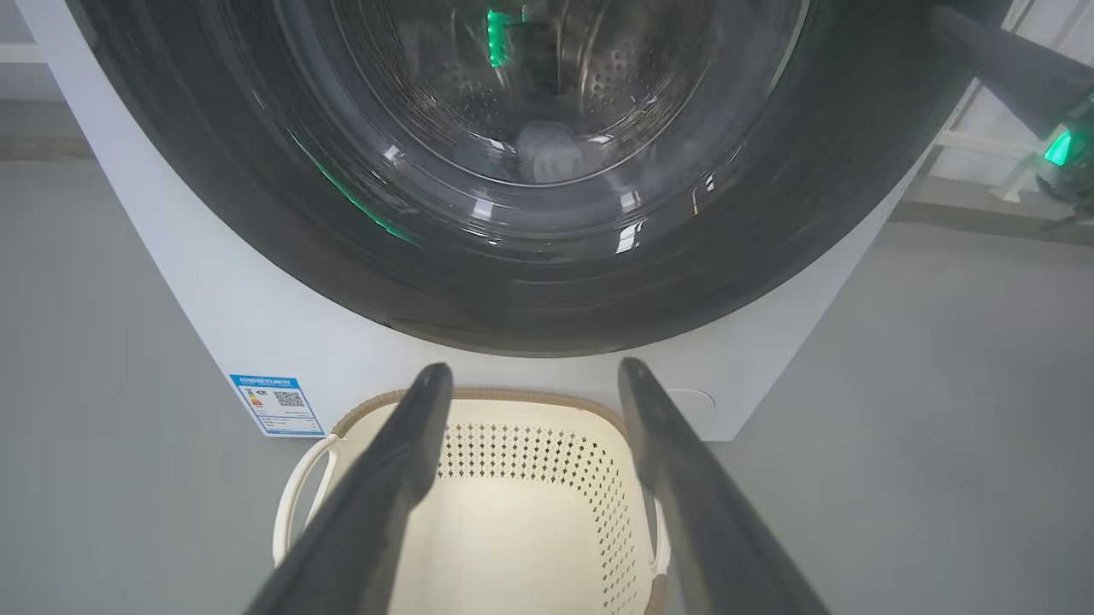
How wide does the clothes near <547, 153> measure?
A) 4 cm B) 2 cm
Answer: A
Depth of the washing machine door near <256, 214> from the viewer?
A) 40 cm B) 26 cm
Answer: B
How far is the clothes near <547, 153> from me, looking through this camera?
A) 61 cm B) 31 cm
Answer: B
